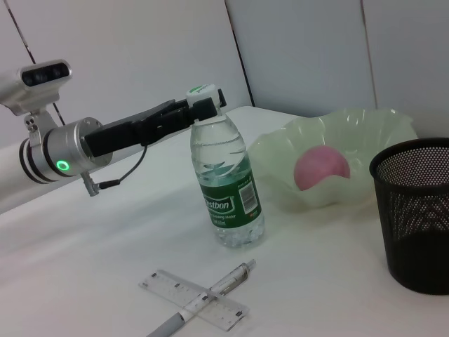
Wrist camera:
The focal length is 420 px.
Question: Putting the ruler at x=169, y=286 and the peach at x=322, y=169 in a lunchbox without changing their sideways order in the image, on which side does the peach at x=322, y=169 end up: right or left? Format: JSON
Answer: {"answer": "right"}

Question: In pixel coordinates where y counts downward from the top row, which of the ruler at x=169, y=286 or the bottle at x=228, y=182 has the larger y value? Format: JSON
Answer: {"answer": "the ruler"}

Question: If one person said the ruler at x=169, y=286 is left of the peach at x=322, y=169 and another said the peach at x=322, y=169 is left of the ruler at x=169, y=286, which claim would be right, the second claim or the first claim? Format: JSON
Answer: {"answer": "the first claim"}

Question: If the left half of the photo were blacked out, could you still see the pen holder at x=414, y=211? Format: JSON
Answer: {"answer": "yes"}

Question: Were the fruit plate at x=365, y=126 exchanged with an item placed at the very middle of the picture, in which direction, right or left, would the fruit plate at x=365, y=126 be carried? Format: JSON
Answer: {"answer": "left"}

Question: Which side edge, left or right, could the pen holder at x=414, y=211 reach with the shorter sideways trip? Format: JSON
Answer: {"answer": "right"}

